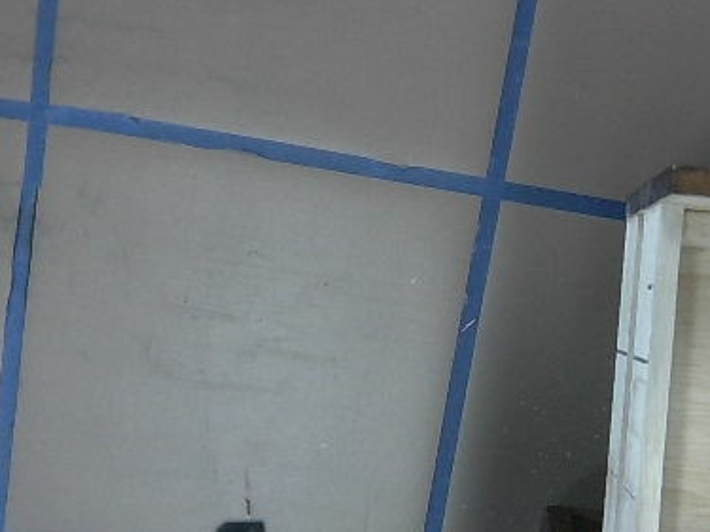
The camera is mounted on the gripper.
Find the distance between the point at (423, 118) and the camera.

0.46 meters

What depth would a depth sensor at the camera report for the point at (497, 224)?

0.46 meters

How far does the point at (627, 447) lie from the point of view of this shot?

0.33 meters

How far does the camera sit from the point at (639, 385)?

0.31 meters

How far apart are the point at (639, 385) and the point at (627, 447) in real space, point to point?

0.04 meters

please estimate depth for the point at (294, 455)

0.48 meters

